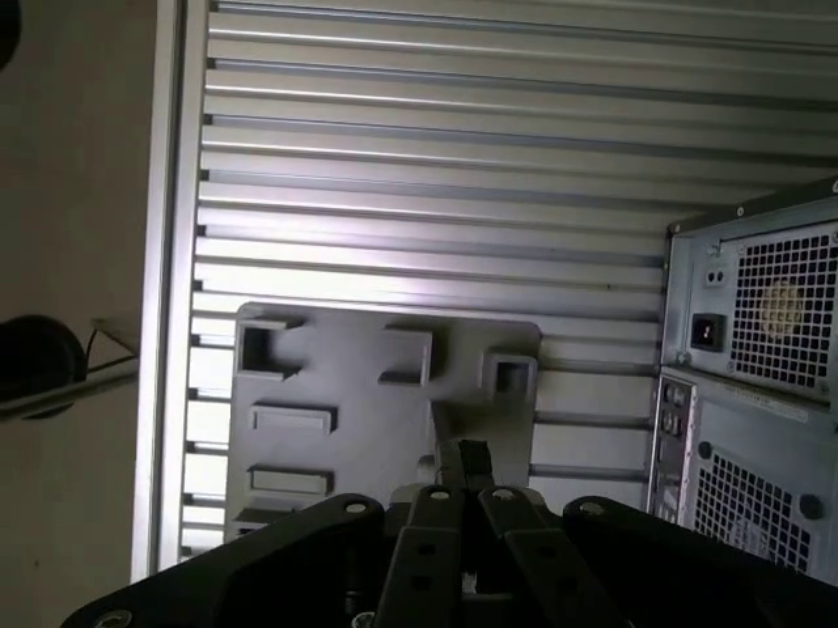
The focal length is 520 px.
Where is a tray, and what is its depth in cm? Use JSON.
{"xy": [381, 391], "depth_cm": 36.8}
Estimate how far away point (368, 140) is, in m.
0.367
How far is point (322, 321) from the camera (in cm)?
36.8
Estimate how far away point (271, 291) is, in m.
0.373
